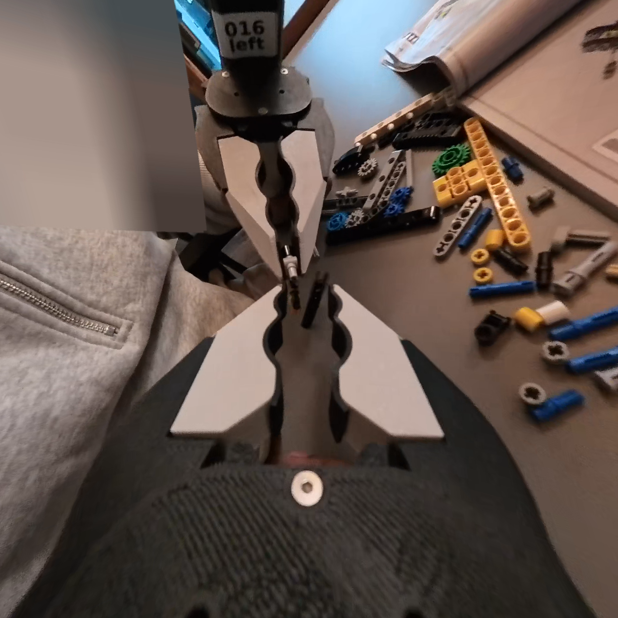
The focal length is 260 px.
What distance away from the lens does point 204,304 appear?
0.270 meters

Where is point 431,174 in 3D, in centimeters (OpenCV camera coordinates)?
(8.4, -9.2, 17.8)

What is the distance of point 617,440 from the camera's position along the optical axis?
84 millimetres

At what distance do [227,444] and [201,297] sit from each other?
9.26 inches

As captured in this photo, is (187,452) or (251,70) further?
(251,70)

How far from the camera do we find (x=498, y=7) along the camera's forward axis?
15.1cm

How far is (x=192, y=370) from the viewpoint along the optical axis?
0.080m

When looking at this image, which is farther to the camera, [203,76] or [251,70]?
[203,76]

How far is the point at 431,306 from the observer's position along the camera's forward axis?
0.462 ft

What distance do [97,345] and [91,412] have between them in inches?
1.59

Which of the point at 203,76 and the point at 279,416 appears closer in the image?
the point at 279,416

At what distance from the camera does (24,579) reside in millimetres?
129

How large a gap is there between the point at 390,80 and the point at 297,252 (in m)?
0.236

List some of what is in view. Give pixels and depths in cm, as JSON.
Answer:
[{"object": "short black plastic connector", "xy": [314, 302], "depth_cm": 17.3}, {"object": "grey table", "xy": [418, 301], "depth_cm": 14.7}]

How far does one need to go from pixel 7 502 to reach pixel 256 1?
11.45 inches

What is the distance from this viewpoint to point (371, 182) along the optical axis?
0.708 ft

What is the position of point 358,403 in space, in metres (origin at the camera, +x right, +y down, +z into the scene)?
(0.014, 0.026, 0.071)

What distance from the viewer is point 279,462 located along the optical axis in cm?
17.0
